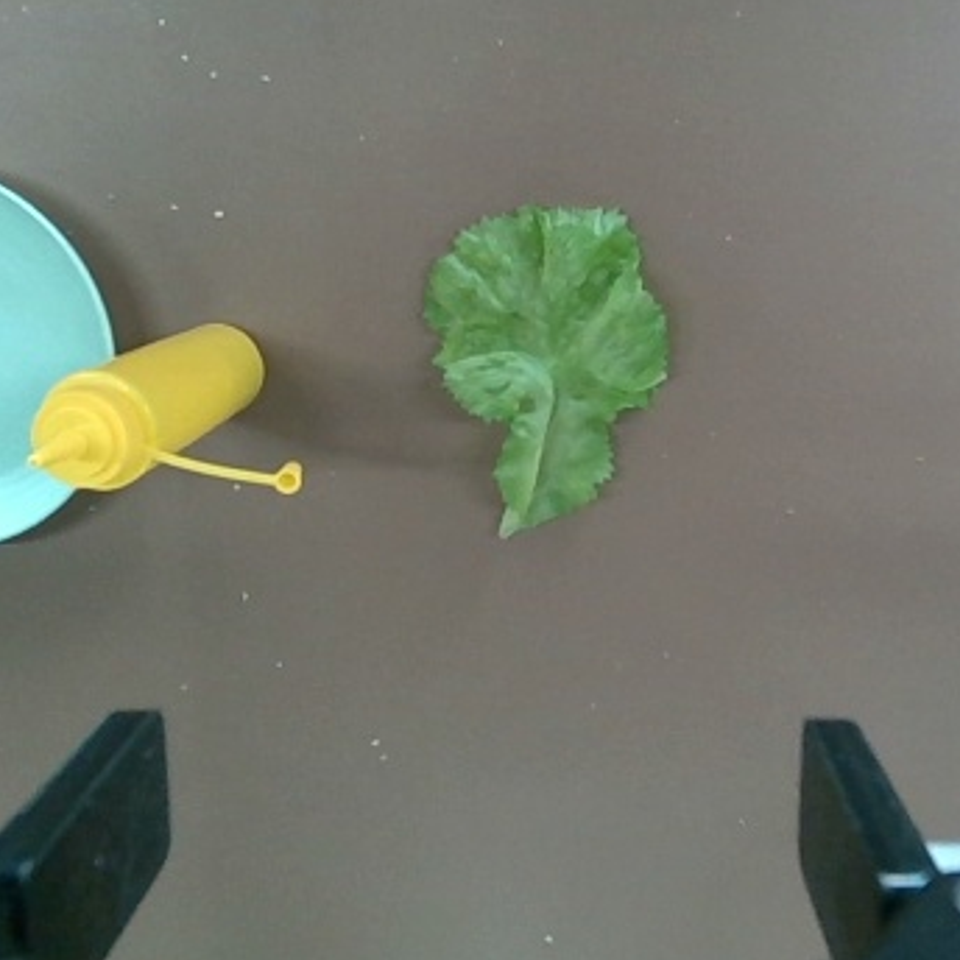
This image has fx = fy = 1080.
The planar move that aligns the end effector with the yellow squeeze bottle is 154 millimeters left and 7 millimeters up.
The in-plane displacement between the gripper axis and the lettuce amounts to 3 millimeters right and 36 millimeters up.
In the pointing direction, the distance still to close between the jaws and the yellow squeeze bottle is 246 millimeters.
